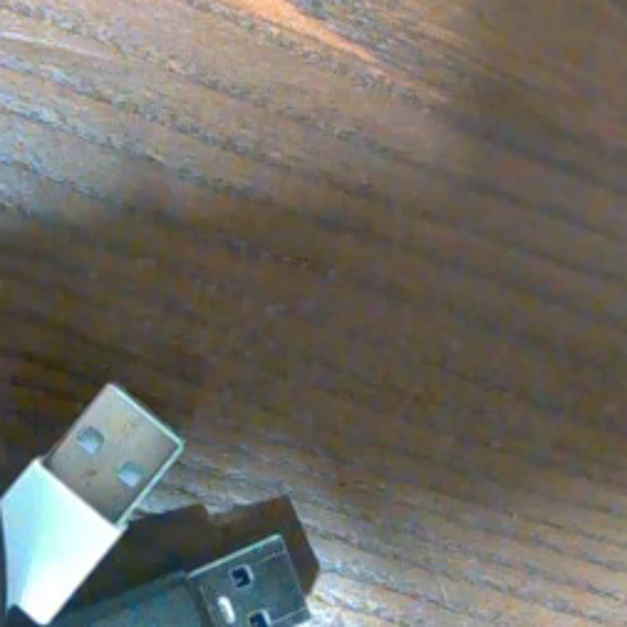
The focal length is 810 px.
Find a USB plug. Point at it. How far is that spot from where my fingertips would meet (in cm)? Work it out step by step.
Where the fingertips would meet: at (340, 547), depth ≈ 9.5 cm
USB plug: at (78, 491), depth ≈ 9.4 cm
Forward = object depth − fingertip depth = 9.4 − 9.5 = -0.1 cm
Right of the fingertips ≈ -3.1 cm
Down from the fingertips ≈ -0.7 cm
Straight-line distance = √(forward² + right² + down²) = √((-0.1)² + (-3.1)² + (-0.7)²) = 3.2 cm
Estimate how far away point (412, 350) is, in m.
0.101
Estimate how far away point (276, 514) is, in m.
0.102
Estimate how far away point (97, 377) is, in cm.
9.7
